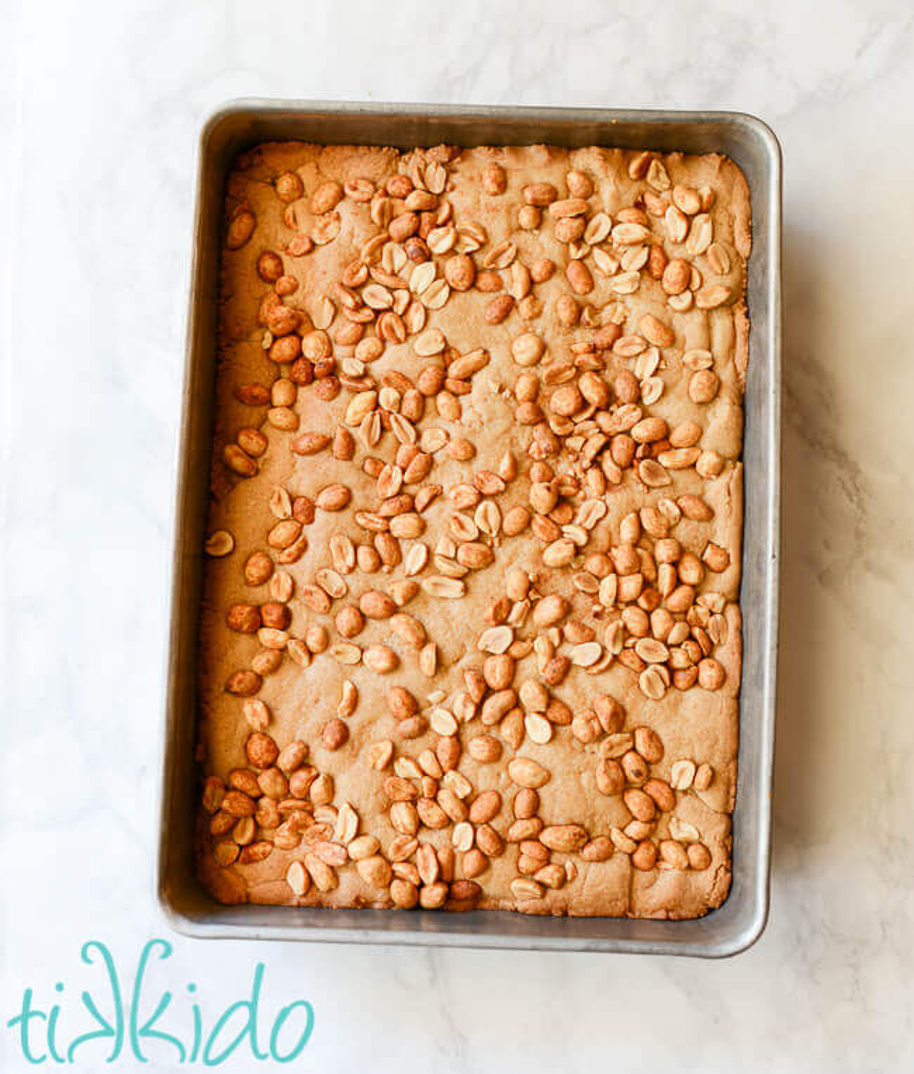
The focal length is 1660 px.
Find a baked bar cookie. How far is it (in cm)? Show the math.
Position in the image: (473, 530)
Endpoints: (456, 907), (495, 148)
Apparent span = √((495 - 456)² + (907 - 148)²) = 760 px
Real span ≈ 31.7 cm
Depth = focal length · real span / apparent span = 1660 · 31.7 / 760 = 69.2 cm
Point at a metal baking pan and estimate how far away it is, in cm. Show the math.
Position in the image: (755, 529)
Endpoints: (474, 943), (502, 114)
Apparent span = √((502 - 474)² + (943 - 114)²) = 829 px
Real span ≈ 33.9 cm
Depth = focal length · real span / apparent span = 1660 · 33.9 / 829 = 67.9 cm
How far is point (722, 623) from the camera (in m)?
0.69
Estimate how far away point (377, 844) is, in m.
0.68
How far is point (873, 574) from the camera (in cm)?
74.0
